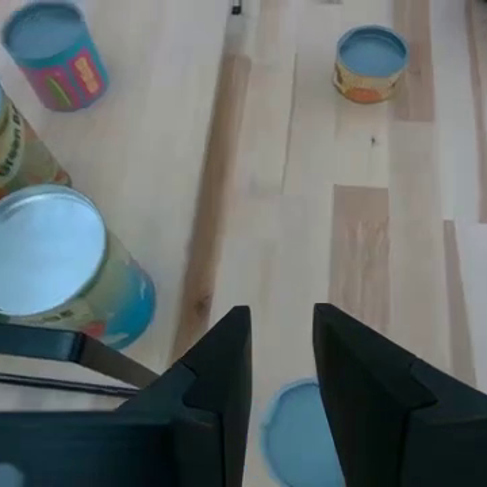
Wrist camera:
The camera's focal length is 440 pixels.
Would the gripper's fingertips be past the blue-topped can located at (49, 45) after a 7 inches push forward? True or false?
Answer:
False.
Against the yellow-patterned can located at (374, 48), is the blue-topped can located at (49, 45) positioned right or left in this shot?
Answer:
left
